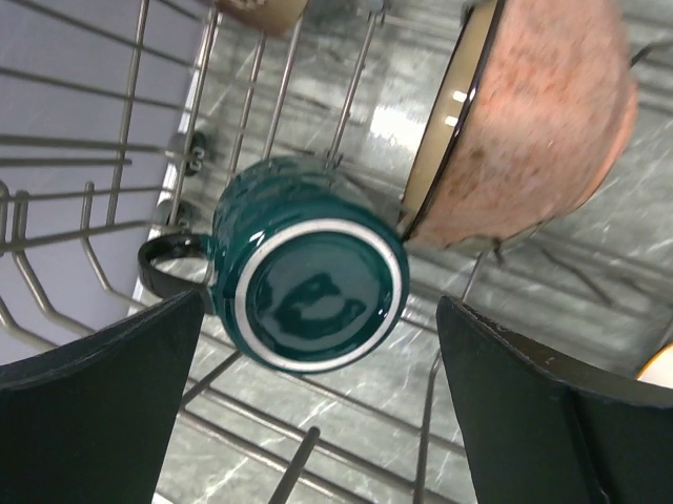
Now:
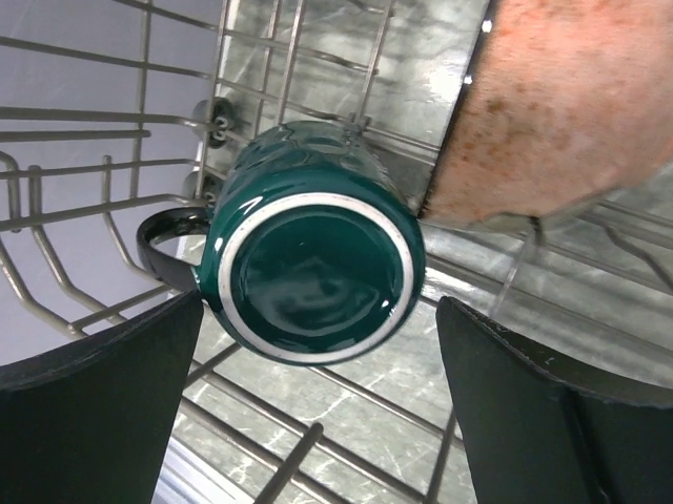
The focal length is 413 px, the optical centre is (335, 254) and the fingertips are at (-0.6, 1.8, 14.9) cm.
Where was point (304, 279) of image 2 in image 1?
[309, 294]
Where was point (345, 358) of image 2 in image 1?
[340, 364]
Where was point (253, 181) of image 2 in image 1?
[268, 208]
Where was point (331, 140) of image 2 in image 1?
[322, 174]
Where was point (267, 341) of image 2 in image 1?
[273, 351]
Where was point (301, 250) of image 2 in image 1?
[307, 269]
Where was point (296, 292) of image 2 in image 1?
[300, 306]
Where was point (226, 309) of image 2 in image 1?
[239, 322]
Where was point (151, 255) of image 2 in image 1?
[153, 275]
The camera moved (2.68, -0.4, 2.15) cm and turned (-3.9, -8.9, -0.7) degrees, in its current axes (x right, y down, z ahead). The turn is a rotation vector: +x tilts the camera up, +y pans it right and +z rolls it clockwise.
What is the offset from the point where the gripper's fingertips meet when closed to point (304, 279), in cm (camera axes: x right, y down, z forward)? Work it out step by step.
In image 1: (309, 294)
Lens distortion: small
Without the rotation = (309, 294) rotated by (3.9, 8.9, 0.7) degrees = (373, 266)
Disparity in x = 373 - 304 = 69 px
Pixels from centre = 373 - 335 = 38 px
Depth = (focal length * move right - pixels from centre * move ahead) / disparity = (413 * 2.68 - 38 * 2.15) / 69 = (1106.84 - 81.7) / 69 = 1025.14 / 69 = 14.9 cm
Right of the camera = (x - centre x) * depth / focal length = (304 - 335) * 14.9 / 413 = -1.1 cm
Down from the camera = (y - centre y) * depth / focal length = (279 - 254) * 14.9 / 413 = 0.9 cm
From the fingertips = (right, down, depth) - fingertips = (-1.1, 0.9, 14.9) - (-0.6, 1.8, 14.9) = (-0.5, -0.9, 0.0) cm
Would closing now pinch that exact spot? maybe
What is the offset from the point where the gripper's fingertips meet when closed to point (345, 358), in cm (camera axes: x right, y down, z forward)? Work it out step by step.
In image 1: (340, 364)
Lens distortion: small
Without the rotation = (340, 364) rotated by (3.9, 8.9, 0.7) degrees = (403, 336)
Disparity in x = 403 - 345 = 58 px
Pixels from centre = 403 - 335 = 68 px
Depth = (focal length * move right - pixels from centre * move ahead) / disparity = (413 * 2.68 - 68 * 2.15) / 58 = (1106.84 - 146.2) / 58 = 960.64 / 58 = 16.6 cm
Right of the camera = (x - centre x) * depth / focal length = (345 - 335) * 16.6 / 413 = 0.4 cm
Down from the camera = (y - centre y) * depth / focal length = (358 - 254) * 16.6 / 413 = 4.2 cm
From the fingertips = (right, down, depth) - fingertips = (0.4, 4.2, 16.6) - (-0.6, 1.8, 14.9) = (1.0, 2.4, 1.7) cm
Would closing now pinch that exact spot? no
